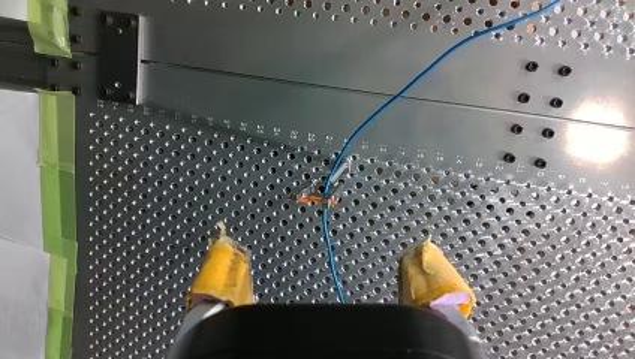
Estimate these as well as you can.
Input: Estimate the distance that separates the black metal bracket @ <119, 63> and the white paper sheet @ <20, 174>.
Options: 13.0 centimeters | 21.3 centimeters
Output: 21.3 centimeters
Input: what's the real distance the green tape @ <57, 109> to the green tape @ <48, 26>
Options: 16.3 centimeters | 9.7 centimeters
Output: 9.7 centimeters
